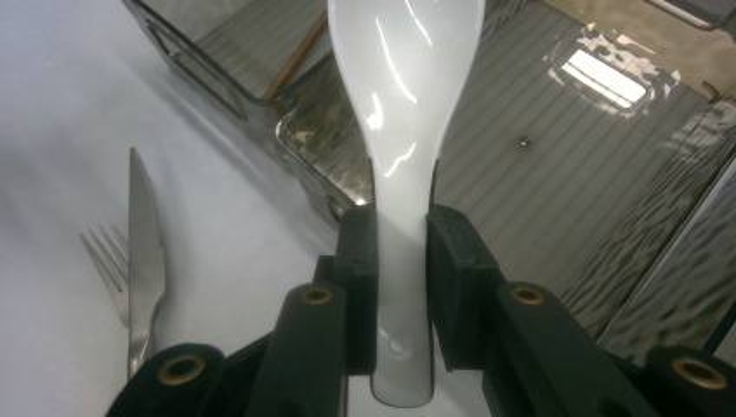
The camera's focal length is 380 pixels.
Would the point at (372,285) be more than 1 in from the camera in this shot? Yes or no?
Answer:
Yes.
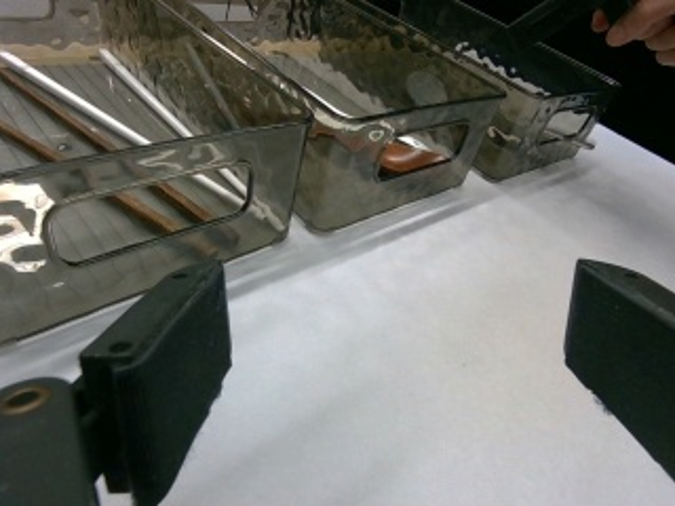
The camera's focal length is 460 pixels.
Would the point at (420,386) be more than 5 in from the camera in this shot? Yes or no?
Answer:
Yes.
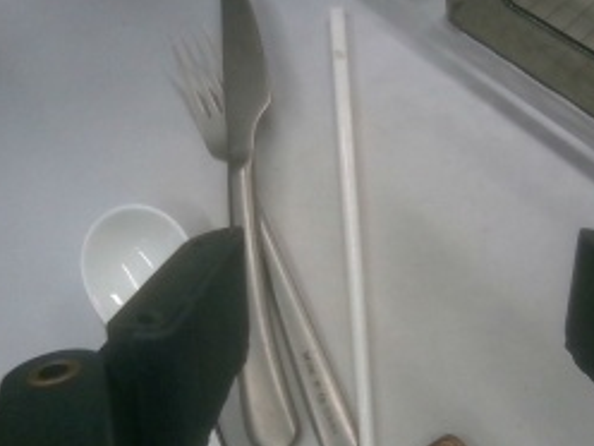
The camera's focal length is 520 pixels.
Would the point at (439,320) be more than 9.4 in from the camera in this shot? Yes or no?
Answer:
No.
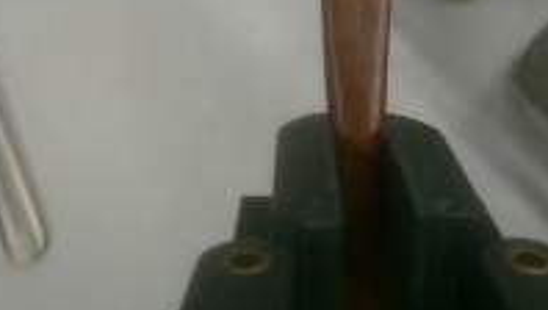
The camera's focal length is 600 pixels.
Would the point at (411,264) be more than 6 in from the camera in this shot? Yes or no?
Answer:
No.
